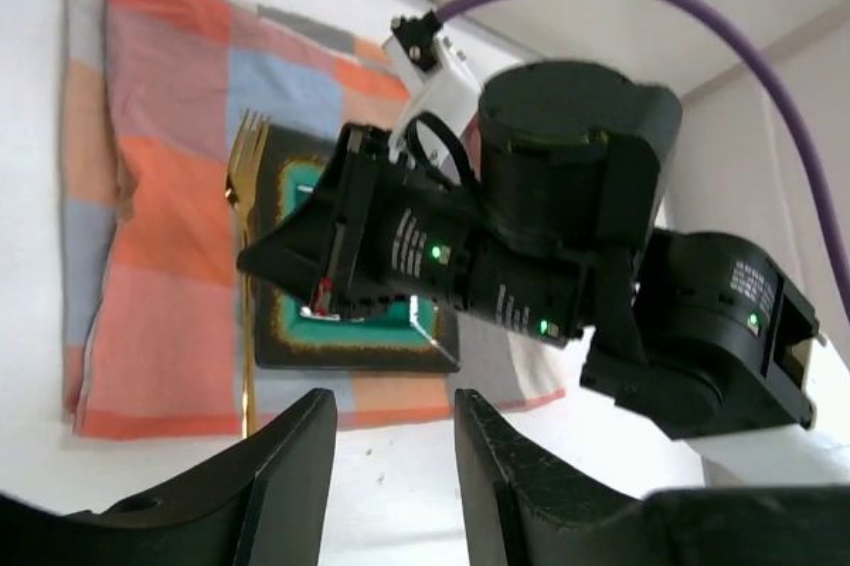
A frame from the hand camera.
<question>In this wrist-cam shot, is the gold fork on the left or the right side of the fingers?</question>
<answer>left</answer>
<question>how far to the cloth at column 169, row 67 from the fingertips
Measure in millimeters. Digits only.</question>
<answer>411</answer>
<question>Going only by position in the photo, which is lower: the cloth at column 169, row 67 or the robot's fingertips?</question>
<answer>the robot's fingertips</answer>
